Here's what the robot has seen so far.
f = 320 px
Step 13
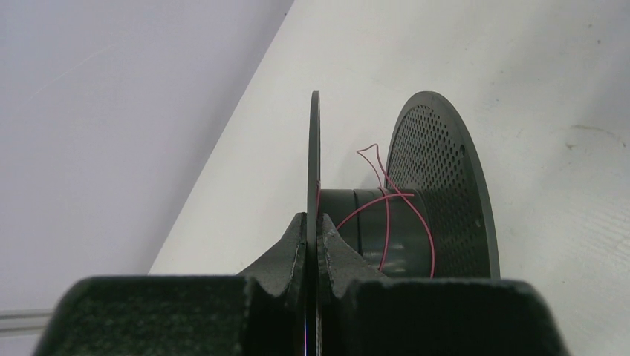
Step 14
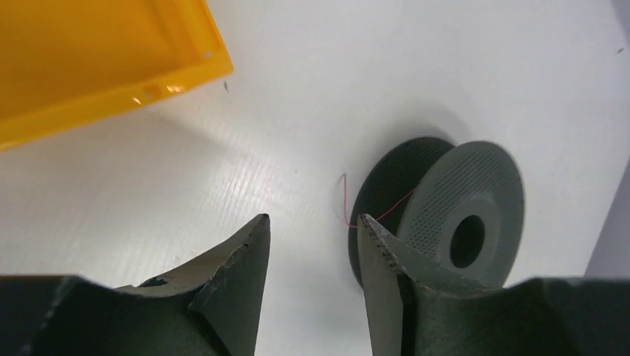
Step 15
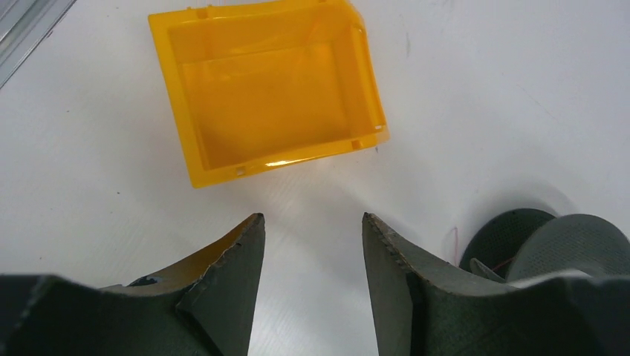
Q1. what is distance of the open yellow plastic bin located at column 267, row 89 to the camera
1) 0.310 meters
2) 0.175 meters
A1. 1) 0.310 meters

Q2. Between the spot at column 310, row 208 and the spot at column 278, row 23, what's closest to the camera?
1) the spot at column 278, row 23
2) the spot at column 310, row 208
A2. 1) the spot at column 278, row 23

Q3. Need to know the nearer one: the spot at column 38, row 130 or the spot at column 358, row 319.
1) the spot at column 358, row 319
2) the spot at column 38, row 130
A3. 2) the spot at column 38, row 130

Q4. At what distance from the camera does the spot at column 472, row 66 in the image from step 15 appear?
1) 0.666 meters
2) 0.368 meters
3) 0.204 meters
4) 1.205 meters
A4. 2) 0.368 meters

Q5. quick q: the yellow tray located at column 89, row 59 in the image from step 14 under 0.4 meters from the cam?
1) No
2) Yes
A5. 2) Yes

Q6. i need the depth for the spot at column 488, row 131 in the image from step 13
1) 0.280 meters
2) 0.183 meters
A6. 1) 0.280 meters

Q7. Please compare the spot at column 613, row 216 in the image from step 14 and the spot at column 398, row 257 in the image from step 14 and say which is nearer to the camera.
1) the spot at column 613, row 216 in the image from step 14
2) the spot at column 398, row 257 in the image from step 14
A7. 2) the spot at column 398, row 257 in the image from step 14

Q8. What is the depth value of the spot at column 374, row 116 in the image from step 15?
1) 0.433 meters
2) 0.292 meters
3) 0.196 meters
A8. 2) 0.292 meters

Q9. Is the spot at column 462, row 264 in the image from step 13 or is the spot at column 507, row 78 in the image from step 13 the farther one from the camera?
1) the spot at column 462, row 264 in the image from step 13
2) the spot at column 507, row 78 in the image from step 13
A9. 2) the spot at column 507, row 78 in the image from step 13

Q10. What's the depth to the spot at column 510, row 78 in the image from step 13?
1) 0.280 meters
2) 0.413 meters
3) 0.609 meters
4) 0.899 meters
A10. 1) 0.280 meters

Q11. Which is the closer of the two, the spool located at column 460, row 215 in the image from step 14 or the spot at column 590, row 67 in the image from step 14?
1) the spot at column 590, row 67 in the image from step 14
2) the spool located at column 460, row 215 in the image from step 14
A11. 2) the spool located at column 460, row 215 in the image from step 14

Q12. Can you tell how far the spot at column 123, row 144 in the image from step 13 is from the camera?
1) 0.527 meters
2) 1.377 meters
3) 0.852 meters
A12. 1) 0.527 meters

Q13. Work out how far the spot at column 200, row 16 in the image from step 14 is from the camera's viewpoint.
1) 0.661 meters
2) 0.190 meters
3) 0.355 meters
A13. 2) 0.190 meters

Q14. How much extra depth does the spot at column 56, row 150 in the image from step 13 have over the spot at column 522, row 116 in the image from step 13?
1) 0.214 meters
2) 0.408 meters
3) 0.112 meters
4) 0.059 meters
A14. 1) 0.214 meters

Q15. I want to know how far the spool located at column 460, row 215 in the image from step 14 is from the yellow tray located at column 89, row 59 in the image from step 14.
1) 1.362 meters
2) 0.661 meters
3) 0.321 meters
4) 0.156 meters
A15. 3) 0.321 meters

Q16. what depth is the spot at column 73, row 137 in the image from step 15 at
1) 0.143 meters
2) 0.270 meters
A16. 2) 0.270 meters

